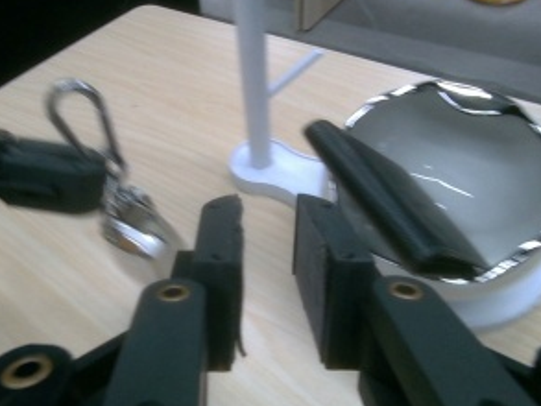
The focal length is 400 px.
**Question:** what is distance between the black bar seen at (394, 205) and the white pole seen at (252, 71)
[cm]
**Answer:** 15.0 cm

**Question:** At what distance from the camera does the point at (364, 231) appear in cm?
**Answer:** 23.4 cm

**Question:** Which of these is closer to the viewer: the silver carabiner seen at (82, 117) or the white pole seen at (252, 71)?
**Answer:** the white pole

